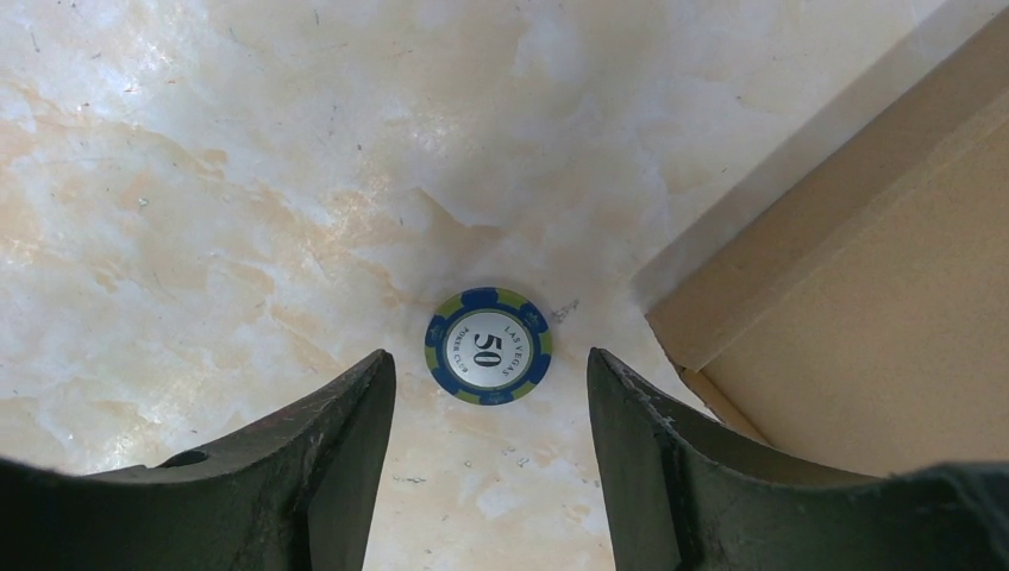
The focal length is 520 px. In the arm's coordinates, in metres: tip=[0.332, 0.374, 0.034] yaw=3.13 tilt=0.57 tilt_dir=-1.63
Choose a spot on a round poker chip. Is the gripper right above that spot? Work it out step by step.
Round poker chip: pixel (488, 345)
Going straight down, the gripper lands at: (490, 345)
Gap right in the picture ~ -0.001 m
Gap up in the picture ~ 0.000 m
Picture right, in the arm's axes = (cos(yaw), sin(yaw)) = (cos(3.13), sin(3.13)) = (-1.000, 0.012)
Picture up, in the arm's axes = (-sin(yaw), cos(yaw)) = (-0.012, -1.000)
Move = gap right * picture right + gap up * picture up = -0.001 * (-1.000, 0.012) + 0.000 * (-0.012, -1.000) = (0.001, 0.000) m
Goal = tip + move = (0.332, 0.374) + (0.001, 0.000) = (0.333, 0.374) m
Length of the move = sqrt(0.001**2 + 0.000**2) = 0.001 m
Lined up (within 0.02 m)? 0.001 < 0.02, so yes
